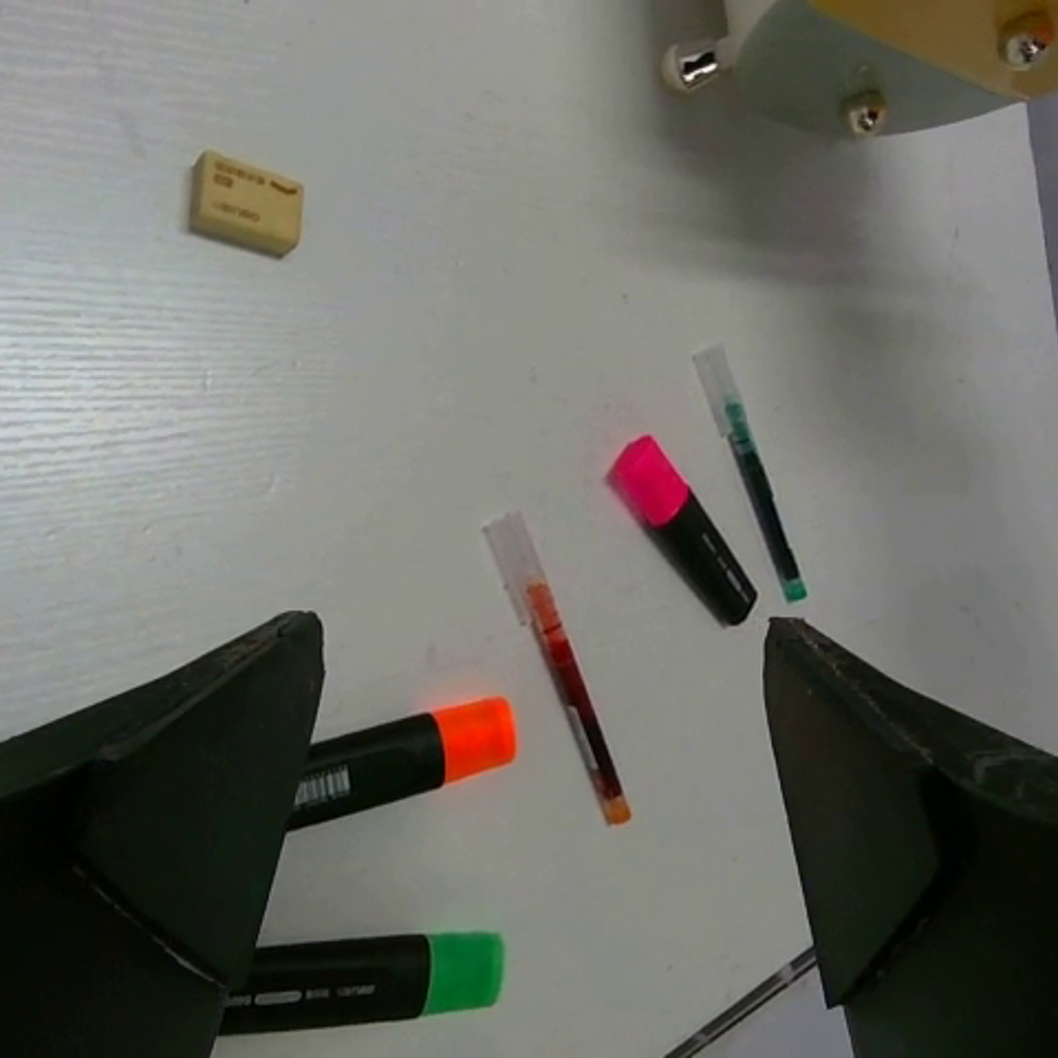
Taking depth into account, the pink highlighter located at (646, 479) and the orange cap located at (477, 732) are 5 inches apart.
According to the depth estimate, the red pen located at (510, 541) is 14 inches from the camera.
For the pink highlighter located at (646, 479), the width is 1 inch.
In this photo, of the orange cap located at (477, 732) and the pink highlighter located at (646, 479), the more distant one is the pink highlighter.
